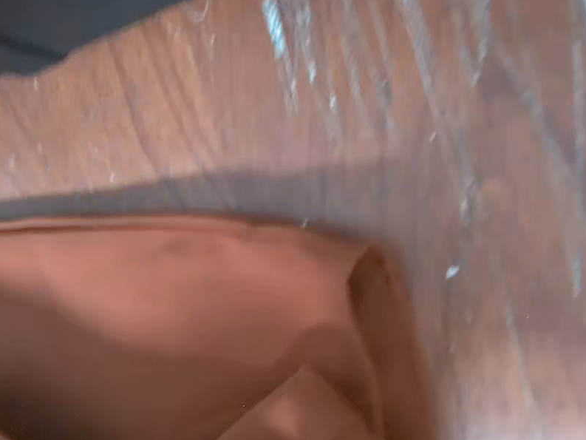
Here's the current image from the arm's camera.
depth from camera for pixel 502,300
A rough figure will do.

12 centimeters.

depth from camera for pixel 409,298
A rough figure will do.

13 centimeters.

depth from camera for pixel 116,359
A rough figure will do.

17 centimeters.

